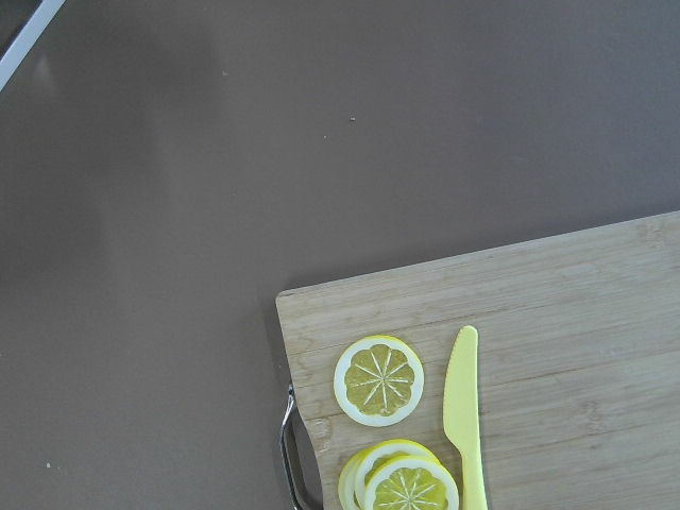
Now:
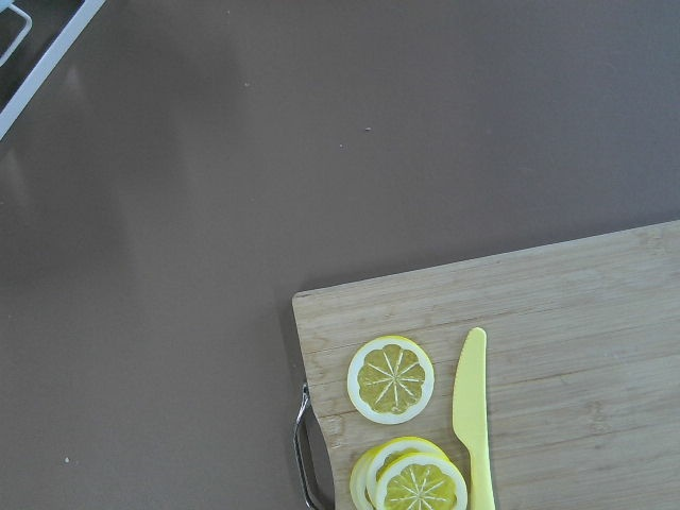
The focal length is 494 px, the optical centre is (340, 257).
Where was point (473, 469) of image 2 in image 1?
[465, 471]
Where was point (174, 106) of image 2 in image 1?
[149, 98]
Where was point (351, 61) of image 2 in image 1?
[334, 47]
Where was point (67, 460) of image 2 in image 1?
[48, 465]
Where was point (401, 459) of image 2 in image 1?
[390, 463]
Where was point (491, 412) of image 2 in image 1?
[483, 413]
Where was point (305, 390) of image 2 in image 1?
[291, 392]
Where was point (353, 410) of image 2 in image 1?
[340, 412]
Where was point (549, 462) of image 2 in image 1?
[544, 463]
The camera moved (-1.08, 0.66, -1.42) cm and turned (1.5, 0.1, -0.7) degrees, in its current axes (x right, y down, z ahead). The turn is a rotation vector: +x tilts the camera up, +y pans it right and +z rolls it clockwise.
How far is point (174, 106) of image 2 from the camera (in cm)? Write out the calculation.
Match in image 1: (149, 98)
Lens distortion: small
Corrected for the turn = (149, 98) rotated by (-1.5, -0.1, 0.7) degrees = (151, 110)
Disparity in x = 151 - 174 = -23 px
Pixels from centre = 151 - 340 = -189 px
Depth = (focal length · move right - pixels from centre · move ahead) / disparity = (494 · (-1.08) - (-189) · (-1.42)) / (-23) = (-533.52 - 268.38) / (-23) = -801.9 / (-23) = 34.9 cm
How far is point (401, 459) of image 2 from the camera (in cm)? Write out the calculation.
Match in image 1: (390, 463)
Lens distortion: small
Corrected for the turn = (390, 463) rotated by (-1.5, -0.1, 0.7) degrees = (387, 479)
Disparity in y = 479 - 459 = 20 px
Pixels from centre = 479 - 257 = 222 px
Depth = (focal length · move down - pixels from centre · move ahead) / disparity = (494 · 0.66 - 222 · (-1.42)) / 20 = (326.04 - (-315.24)) / 20 = 641.28 / 20 = 32.1 cm
